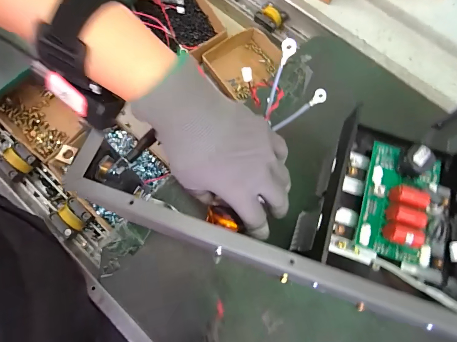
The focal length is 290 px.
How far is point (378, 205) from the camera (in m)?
0.271
